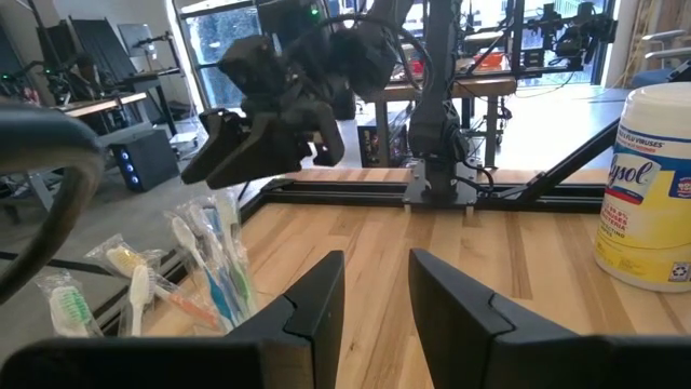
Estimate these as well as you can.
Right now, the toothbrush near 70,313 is 25.7 cm from the gripper tips.
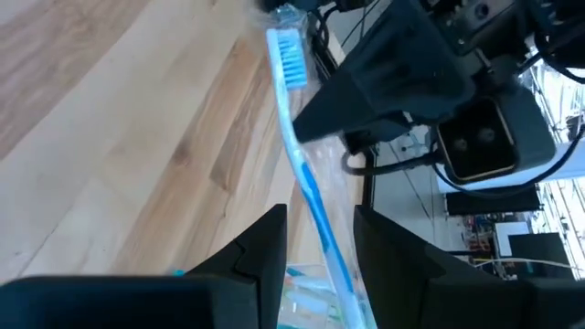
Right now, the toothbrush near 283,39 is 9.7 cm from the gripper tips.
